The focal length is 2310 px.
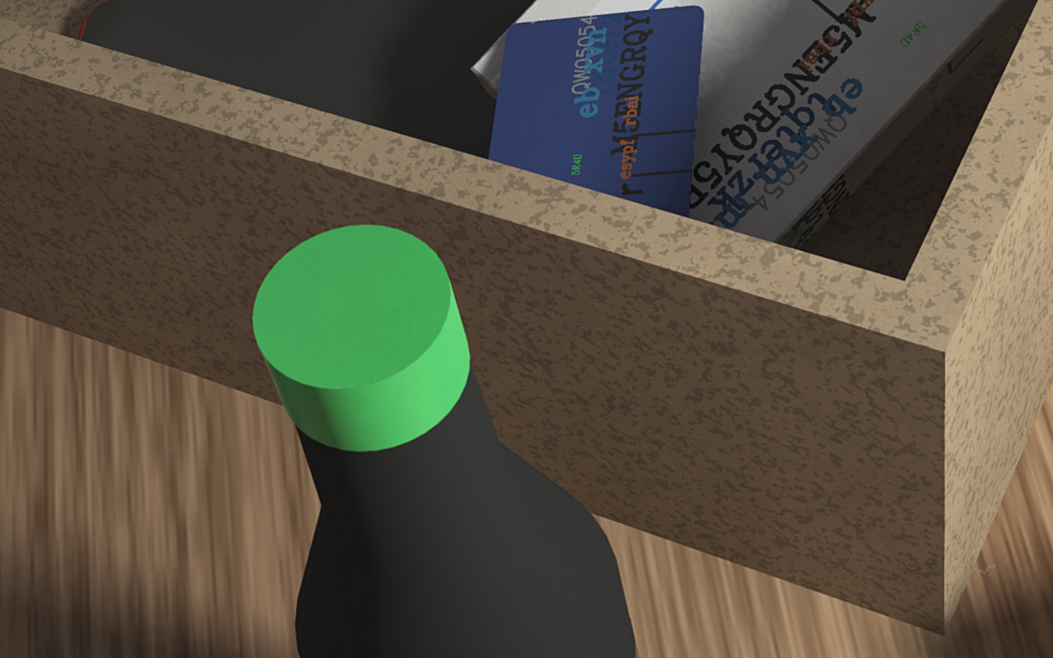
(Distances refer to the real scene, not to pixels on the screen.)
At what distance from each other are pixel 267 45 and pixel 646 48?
133mm

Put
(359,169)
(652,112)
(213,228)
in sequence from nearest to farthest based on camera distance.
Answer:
1. (359,169)
2. (213,228)
3. (652,112)

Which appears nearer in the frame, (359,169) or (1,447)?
(359,169)

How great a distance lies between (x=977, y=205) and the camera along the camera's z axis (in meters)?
0.475

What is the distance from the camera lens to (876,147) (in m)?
0.598

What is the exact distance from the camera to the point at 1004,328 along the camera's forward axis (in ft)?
1.658

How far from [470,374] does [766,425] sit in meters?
0.164

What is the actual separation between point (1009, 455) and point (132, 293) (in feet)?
0.750

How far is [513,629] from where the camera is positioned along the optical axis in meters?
0.388

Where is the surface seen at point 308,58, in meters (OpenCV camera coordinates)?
(-0.064, -0.079, 0.676)

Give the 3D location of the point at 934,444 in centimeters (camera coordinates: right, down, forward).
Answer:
(8.6, 2.4, 48.4)

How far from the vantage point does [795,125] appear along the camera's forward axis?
1.960 feet

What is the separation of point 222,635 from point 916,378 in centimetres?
20.4

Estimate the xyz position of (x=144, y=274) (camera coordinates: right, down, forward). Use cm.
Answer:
(-9.8, -1.4, 59.3)

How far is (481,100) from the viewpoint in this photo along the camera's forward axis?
657 millimetres

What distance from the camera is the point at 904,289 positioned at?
1.525 ft

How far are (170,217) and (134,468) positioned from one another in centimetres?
8.6

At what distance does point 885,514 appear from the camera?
20.37 inches

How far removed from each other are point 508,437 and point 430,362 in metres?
0.236

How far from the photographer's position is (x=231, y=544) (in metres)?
0.596

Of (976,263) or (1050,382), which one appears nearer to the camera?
(976,263)

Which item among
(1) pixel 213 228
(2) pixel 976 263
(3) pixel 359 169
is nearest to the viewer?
(2) pixel 976 263

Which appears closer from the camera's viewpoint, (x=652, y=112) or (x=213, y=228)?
(x=213, y=228)
